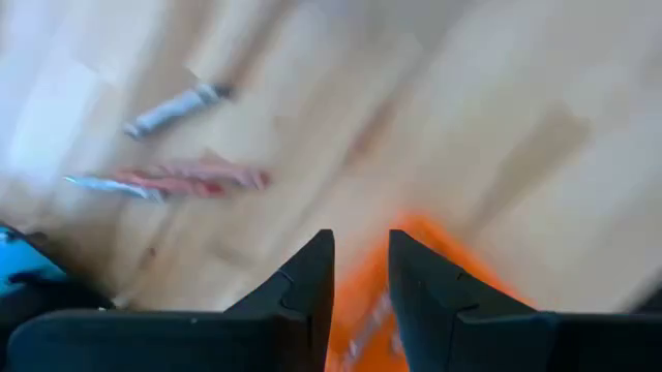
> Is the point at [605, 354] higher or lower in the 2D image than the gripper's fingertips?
lower
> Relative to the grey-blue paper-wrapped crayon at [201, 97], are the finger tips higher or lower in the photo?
lower
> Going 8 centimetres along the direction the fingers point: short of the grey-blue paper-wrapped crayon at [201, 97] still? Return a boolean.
true
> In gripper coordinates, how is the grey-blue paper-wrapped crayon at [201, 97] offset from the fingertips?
left 11.2 centimetres / up 3.4 centimetres / forward 16.8 centimetres
